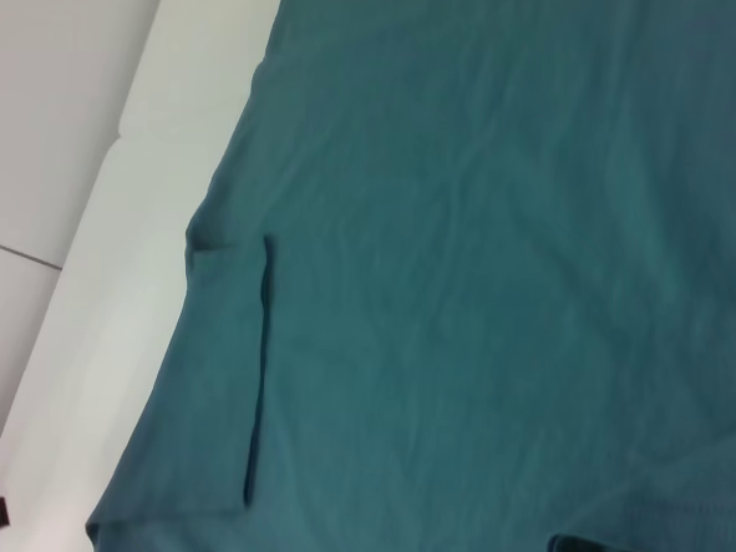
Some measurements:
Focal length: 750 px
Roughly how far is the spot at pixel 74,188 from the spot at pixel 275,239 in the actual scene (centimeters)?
around 40.9 cm
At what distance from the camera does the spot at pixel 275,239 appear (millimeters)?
around 525 mm
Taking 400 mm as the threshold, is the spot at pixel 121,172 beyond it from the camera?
yes
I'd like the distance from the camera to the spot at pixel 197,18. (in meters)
around 0.773 m
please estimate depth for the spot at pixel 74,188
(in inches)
around 32.9 in
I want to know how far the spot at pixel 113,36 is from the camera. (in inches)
around 33.6 in
